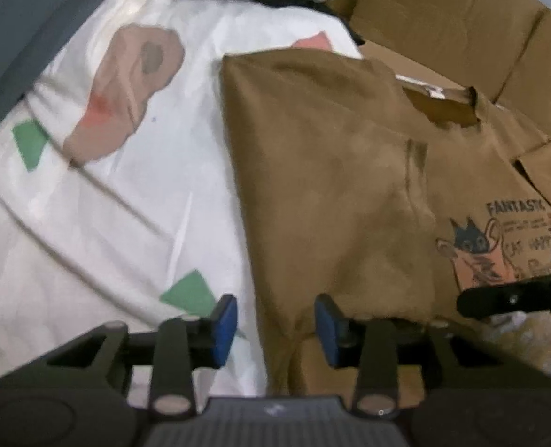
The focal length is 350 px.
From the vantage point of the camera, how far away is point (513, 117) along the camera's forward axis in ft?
1.454

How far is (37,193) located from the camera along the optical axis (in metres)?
0.216

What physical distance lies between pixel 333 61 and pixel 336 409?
1.090 ft

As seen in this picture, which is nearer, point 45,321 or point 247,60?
point 45,321

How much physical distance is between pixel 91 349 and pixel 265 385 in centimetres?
11.1

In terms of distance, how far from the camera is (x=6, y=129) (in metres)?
0.237

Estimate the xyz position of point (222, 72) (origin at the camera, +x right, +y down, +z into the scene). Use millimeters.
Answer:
(-46, -130, 277)

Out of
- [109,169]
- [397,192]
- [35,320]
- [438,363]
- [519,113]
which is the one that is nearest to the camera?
[438,363]

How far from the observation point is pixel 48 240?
0.197 metres

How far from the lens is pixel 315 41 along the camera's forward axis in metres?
0.328

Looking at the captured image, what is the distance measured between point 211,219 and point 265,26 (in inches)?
8.42

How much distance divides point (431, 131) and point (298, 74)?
0.163 metres

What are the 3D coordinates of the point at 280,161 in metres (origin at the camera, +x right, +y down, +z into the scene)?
(0.003, -0.044, 0.243)

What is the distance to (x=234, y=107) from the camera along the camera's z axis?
0.262 meters

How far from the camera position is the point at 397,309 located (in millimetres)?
210

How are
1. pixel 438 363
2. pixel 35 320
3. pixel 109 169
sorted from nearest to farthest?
pixel 438 363 → pixel 35 320 → pixel 109 169

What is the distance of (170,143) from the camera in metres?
0.258

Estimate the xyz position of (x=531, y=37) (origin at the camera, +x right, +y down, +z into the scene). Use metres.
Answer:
(0.432, -0.311, 0.402)

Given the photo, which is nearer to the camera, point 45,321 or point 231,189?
point 45,321

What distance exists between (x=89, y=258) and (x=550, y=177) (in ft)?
1.795

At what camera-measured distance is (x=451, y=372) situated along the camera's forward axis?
6.7 centimetres

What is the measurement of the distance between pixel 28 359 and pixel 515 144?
58.1 cm

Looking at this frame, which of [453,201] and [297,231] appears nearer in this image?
[297,231]
